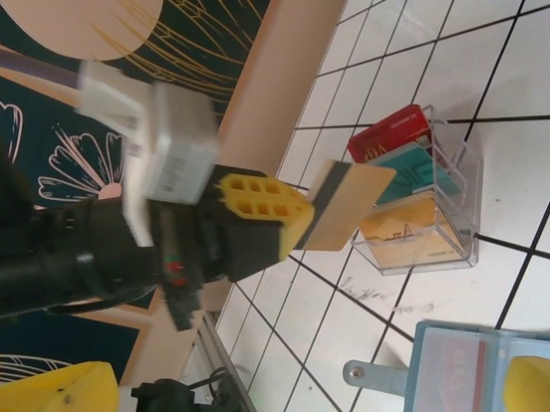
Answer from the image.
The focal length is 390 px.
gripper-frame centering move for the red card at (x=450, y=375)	Right by 10.5 cm, down by 14.3 cm.
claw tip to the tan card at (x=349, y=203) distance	18.9 cm.
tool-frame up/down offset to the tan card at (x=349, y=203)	Down by 2.9 cm.
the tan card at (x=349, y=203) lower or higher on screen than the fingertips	Higher.
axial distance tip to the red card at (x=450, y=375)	13.8 cm.
